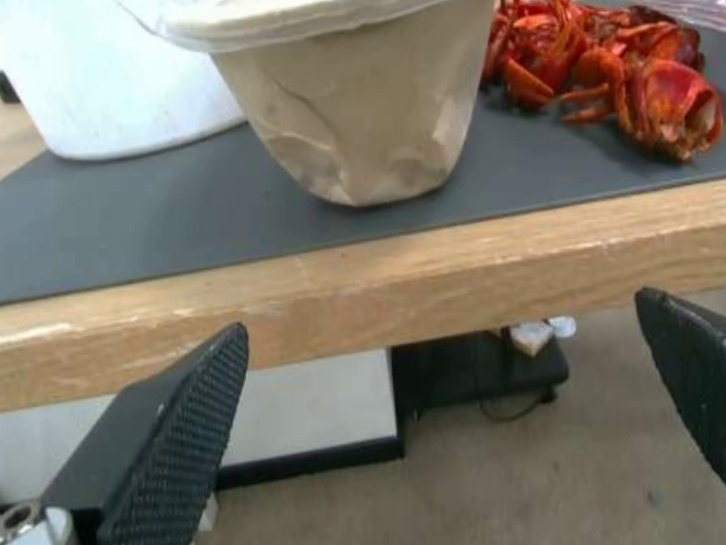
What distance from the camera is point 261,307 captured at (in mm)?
165

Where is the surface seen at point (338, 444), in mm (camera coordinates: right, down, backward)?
(-56, 303, -1105)

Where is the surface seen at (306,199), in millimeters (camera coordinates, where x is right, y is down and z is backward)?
(-26, -25, -217)

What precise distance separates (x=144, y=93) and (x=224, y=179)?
0.081 meters

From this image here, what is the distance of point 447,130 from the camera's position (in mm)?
177

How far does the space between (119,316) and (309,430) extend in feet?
3.143

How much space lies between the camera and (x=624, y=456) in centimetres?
97.8

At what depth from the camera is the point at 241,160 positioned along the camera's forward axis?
0.891 ft

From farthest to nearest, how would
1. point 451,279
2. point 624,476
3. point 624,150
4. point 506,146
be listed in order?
point 624,476 > point 506,146 > point 624,150 > point 451,279

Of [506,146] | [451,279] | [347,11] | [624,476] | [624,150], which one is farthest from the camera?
[624,476]

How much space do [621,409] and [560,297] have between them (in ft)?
3.557

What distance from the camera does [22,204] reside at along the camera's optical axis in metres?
0.277

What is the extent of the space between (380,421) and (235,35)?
1.008m

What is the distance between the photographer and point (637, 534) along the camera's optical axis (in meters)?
0.853

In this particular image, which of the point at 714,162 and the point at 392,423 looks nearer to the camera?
the point at 714,162

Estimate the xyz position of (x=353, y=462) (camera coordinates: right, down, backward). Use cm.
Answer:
(-2.2, 33.2, -109.2)

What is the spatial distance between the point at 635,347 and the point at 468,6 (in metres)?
1.289

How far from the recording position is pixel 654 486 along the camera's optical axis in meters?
0.916

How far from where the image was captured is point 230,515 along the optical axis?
1068 mm

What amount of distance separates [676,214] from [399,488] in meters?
0.950

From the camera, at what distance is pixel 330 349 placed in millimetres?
169

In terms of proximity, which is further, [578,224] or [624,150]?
[624,150]

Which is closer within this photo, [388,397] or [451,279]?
[451,279]
